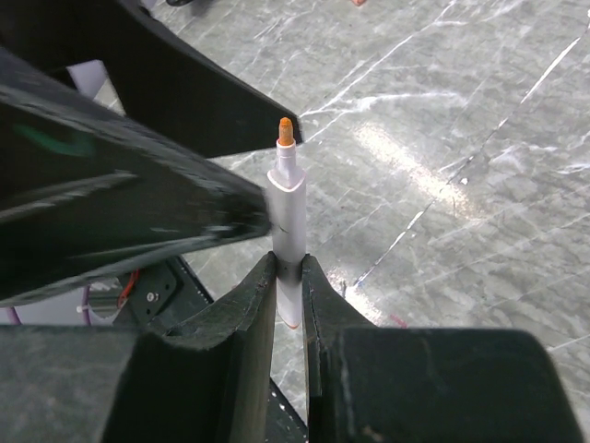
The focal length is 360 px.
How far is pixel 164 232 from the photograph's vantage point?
99mm

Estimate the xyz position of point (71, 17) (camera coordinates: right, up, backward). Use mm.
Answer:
(-89, 78, -139)

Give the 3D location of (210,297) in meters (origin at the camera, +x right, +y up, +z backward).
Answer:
(-0.102, -0.087, -0.405)

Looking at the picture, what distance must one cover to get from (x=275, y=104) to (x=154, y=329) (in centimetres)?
35.8

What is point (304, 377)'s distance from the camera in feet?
1.11

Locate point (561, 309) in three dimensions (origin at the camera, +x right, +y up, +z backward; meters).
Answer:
(0.188, -0.065, -0.259)

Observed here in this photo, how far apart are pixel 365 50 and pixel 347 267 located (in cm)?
21.8

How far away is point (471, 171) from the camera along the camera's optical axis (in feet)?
0.99

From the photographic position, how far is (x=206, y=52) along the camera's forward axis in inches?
18.45

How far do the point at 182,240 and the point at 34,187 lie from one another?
3.9cm

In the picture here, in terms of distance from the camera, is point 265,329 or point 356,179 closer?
point 265,329

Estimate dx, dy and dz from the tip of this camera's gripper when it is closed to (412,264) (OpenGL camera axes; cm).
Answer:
(10.0, -2.0, -16.1)

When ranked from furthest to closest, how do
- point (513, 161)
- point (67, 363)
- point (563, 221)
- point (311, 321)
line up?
point (513, 161) > point (563, 221) > point (311, 321) > point (67, 363)

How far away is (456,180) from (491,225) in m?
0.05

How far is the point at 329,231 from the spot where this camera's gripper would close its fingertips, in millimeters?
204

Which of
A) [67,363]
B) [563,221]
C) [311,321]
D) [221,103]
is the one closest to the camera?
[67,363]

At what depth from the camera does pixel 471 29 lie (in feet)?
1.05

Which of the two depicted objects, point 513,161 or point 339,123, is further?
point 339,123

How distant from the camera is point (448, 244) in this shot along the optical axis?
0.986 ft

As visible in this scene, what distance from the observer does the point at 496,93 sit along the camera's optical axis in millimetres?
303

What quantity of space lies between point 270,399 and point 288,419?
25mm

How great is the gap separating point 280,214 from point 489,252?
0.23 meters

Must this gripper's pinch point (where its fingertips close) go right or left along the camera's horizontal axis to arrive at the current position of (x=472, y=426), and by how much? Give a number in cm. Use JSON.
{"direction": "right", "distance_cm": 1.9}

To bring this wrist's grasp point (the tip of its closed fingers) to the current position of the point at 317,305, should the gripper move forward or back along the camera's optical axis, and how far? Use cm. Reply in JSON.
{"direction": "back", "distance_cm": 5.6}

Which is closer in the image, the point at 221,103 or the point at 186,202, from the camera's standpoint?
the point at 186,202

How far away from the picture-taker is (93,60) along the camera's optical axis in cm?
14.9

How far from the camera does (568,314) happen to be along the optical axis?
25.7cm
